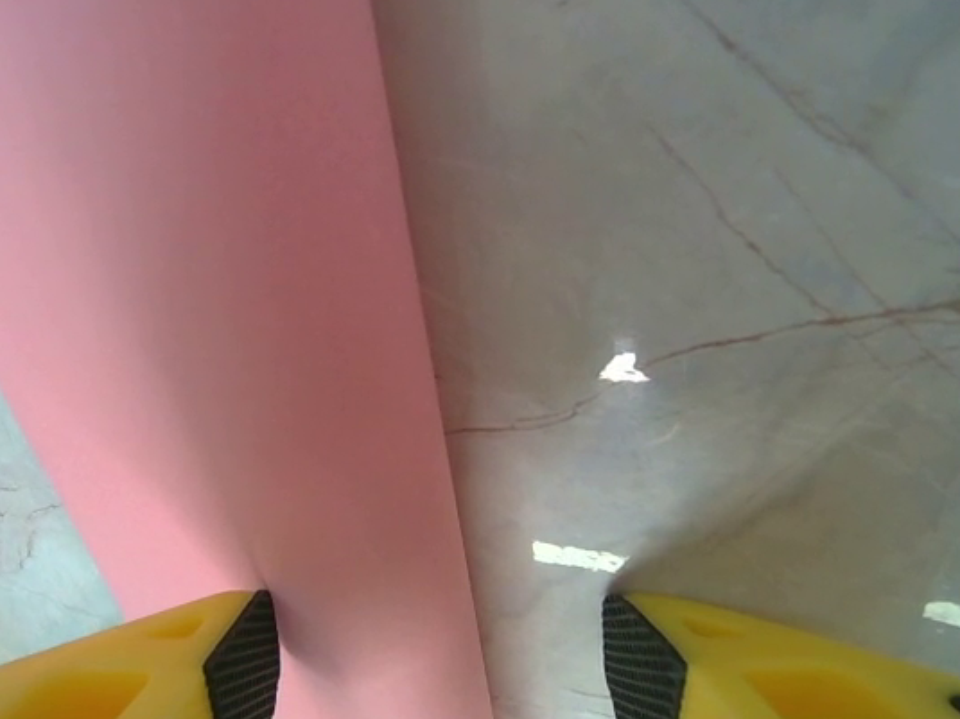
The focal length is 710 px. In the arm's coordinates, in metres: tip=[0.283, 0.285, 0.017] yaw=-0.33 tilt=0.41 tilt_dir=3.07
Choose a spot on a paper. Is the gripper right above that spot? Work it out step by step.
Paper: pixel (173, 250)
Where the gripper would land: (465, 580)
Offset right in the picture ≈ -0.038 m
Offset up in the picture ≈ 0.045 m
Picture right, in the arm's axes = (cos(yaw), sin(yaw)) = (cos(-0.33), sin(-0.33)) = (0.946, -0.324)
Picture up, in the arm's axes = (-sin(yaw), cos(yaw)) = (0.324, 0.946)
Move = offset right × picture right + offset up × picture up = -0.038 × (0.946, -0.324) + 0.045 × (0.324, 0.946) = (-0.021, 0.055) m
Target = tip + move = (0.283, 0.285) + (-0.021, 0.055) = (0.262, 0.340) m
Length of the move = √((-0.021)² + 0.055²) = 0.059 m
Lined up (within 0.02 m)? 0.059 ≥ 0.02, so no
